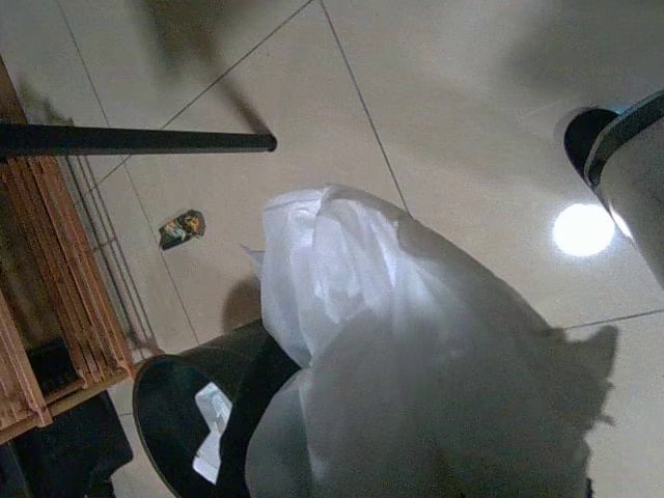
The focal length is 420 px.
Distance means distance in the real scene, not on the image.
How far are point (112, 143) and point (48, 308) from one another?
2.620 ft

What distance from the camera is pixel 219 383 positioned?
0.54 metres

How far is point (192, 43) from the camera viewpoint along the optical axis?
728 millimetres

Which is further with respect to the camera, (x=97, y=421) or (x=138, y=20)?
(x=97, y=421)

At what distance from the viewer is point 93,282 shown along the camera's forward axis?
0.93 m

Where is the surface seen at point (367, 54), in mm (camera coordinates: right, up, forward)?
(44, 268, 584)

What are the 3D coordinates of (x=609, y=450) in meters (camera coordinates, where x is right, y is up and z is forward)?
(0.357, -0.265, 0.548)

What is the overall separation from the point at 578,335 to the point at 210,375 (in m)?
0.47

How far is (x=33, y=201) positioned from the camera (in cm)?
94.5

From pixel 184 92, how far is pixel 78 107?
35.2cm

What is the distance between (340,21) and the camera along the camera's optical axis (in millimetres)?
591

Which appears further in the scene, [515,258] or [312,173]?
[312,173]

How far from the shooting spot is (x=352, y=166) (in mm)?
635

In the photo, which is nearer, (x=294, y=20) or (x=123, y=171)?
(x=294, y=20)

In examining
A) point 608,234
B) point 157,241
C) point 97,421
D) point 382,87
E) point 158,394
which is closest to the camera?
point 608,234

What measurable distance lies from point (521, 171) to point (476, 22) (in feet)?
0.62

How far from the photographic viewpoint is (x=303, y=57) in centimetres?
63.2

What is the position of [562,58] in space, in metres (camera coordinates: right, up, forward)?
(0.259, 0.216, 0.480)

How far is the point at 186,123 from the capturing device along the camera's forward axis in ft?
2.58

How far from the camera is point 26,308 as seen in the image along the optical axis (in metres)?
0.98

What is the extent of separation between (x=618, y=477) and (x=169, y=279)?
862 millimetres

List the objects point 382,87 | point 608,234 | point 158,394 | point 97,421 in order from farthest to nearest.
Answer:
point 97,421 → point 158,394 → point 382,87 → point 608,234

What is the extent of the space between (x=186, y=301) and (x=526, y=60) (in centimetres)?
77.4
